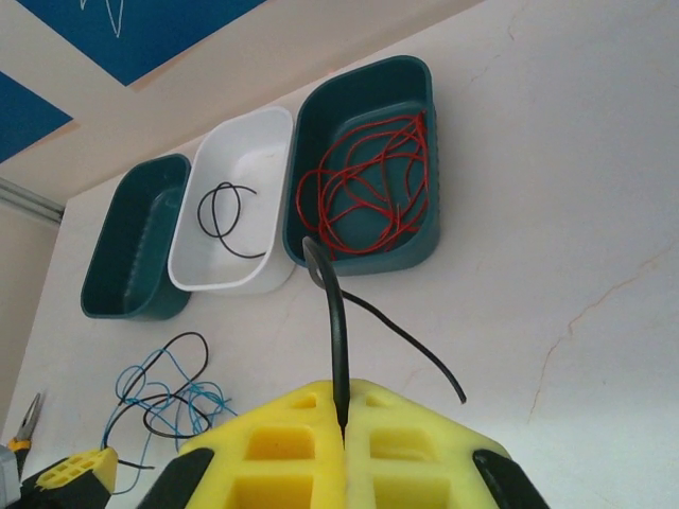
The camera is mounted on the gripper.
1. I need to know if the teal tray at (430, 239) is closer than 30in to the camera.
Yes.
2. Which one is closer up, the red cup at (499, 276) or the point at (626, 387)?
No red cup in this image.
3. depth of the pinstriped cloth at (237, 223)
Not in frame.
